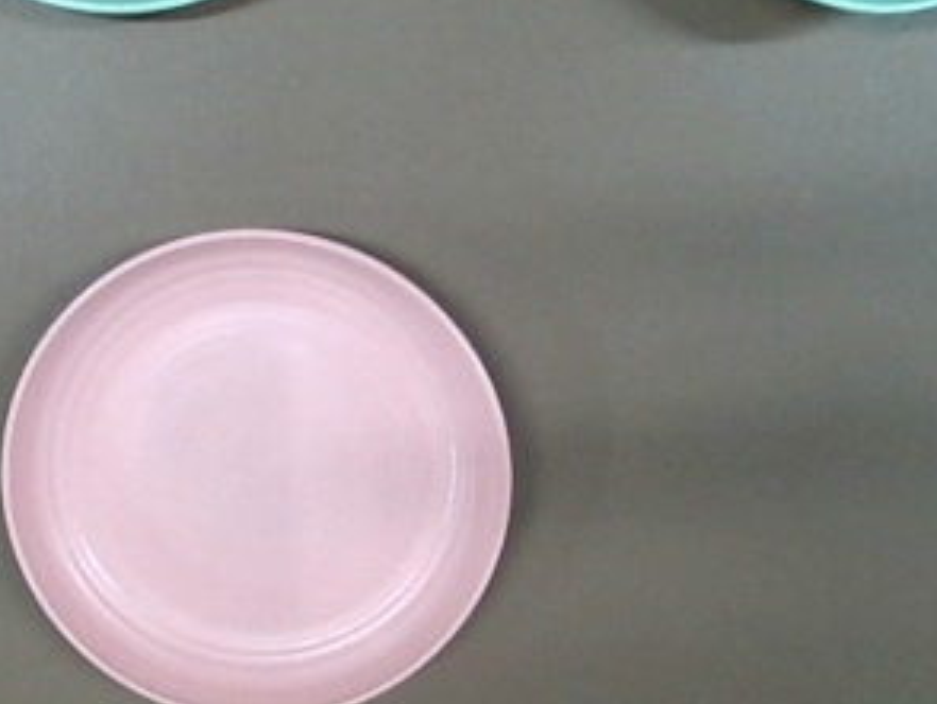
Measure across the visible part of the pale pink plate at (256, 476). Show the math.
Physical size ≈ 20.3 cm
Opposite edges: (1, 476), (514, 476)
Size in the image = 514 - 1 = 513 px
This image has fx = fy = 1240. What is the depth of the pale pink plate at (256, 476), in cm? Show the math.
Distance from the camera = focal length · physical size / size in the image = 1240 · 20.3 / 513 = 49.1 cm
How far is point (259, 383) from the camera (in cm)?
49.5
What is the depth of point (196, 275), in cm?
48.3
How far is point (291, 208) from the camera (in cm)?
48.5
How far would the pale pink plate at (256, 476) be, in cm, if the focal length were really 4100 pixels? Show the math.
Distance from the camera = focal length · physical size / size in the image = 4100 · 20.3 / 513 = 162.2 cm
